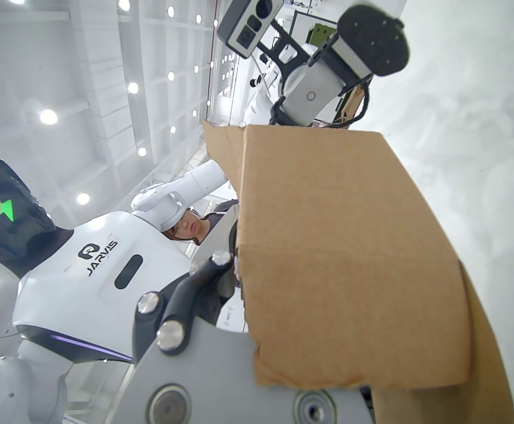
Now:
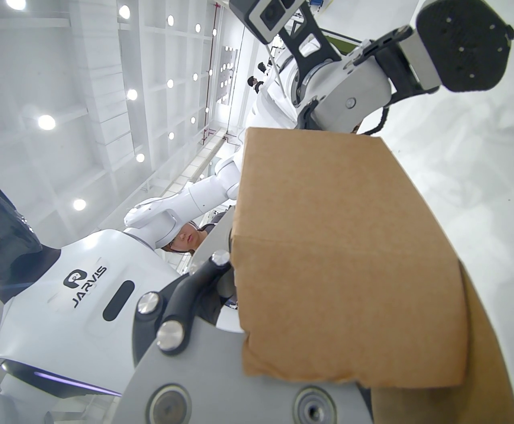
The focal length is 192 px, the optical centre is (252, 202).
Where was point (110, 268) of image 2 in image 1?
[121, 242]
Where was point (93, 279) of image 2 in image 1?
[105, 252]
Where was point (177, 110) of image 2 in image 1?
[178, 103]
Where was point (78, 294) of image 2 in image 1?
[92, 264]
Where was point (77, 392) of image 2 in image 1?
[91, 356]
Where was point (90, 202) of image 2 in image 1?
[94, 196]
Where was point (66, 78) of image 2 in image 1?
[68, 72]
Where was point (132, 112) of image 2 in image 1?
[133, 105]
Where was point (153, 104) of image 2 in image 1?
[154, 97]
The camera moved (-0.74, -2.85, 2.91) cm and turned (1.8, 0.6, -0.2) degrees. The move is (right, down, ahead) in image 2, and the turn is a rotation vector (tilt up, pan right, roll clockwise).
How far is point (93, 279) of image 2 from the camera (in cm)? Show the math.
In image 1: (105, 252)
Lens distortion: too large to triangulate
Estimated depth ≈ 30.2 cm
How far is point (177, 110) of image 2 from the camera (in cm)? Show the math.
In image 1: (178, 103)
Lens distortion: small
Without the rotation = (178, 103) rotated by (-1.8, -0.6, 0.2) degrees = (177, 110)
Disparity in x = 177 - 177 = 0 px, too small to triangulate
Estimated depth ≈ 582.5 cm
